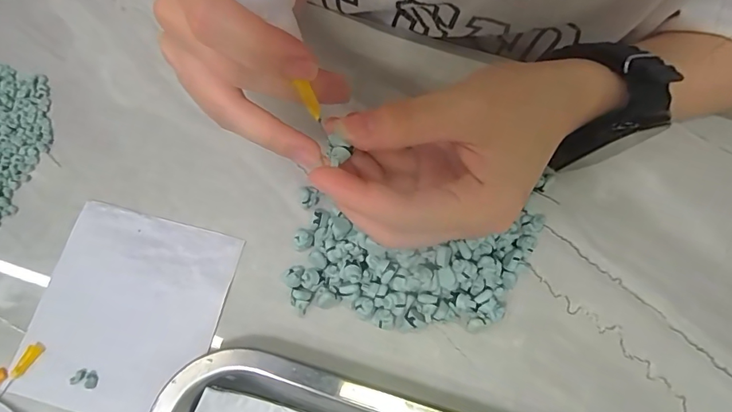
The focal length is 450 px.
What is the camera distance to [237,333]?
0.239 m

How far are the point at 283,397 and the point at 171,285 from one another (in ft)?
0.289

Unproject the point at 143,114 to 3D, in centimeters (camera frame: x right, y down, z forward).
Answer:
(-14.3, -5.8, 27.9)

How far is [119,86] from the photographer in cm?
28.4

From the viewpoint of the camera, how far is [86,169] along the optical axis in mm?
264

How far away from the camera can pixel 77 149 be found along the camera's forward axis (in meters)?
0.267

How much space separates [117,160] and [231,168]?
0.070 metres

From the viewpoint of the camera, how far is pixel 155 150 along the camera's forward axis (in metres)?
0.270

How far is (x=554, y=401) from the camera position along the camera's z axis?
24.4 centimetres

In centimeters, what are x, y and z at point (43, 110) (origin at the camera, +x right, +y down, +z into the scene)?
(-20.4, -6.0, 27.2)

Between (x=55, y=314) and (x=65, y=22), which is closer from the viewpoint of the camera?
(x=55, y=314)

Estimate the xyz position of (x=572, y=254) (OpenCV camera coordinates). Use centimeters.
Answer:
(11.9, 2.9, 27.2)

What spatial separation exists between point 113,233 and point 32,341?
7.0 cm

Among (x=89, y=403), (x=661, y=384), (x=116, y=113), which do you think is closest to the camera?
(x=89, y=403)

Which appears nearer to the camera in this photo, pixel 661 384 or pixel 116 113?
pixel 661 384

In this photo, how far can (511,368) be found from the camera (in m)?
0.246

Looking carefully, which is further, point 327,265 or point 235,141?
point 235,141

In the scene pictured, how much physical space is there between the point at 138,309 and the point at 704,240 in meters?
0.333

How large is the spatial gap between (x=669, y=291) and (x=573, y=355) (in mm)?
70

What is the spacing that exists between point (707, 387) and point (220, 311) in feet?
0.870

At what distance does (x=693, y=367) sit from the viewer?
256mm

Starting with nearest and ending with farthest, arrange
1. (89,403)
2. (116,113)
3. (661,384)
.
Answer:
1. (89,403)
2. (661,384)
3. (116,113)

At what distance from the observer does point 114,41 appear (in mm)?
297
